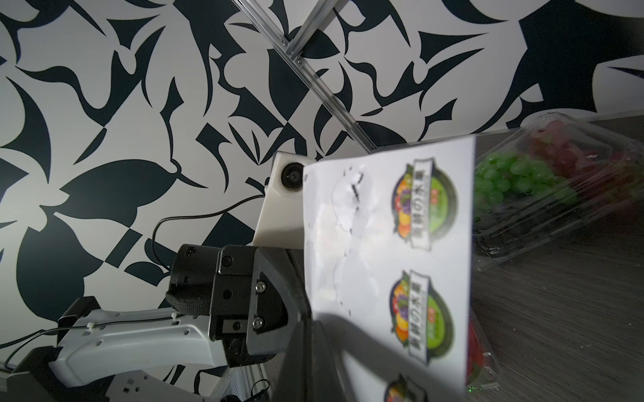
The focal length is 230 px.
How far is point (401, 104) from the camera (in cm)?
60.4
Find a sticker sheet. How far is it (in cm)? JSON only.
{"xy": [387, 204], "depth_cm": 6.2}
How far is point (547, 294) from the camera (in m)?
0.280
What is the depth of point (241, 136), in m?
0.667
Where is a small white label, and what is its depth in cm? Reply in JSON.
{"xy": [423, 165], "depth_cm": 5.3}
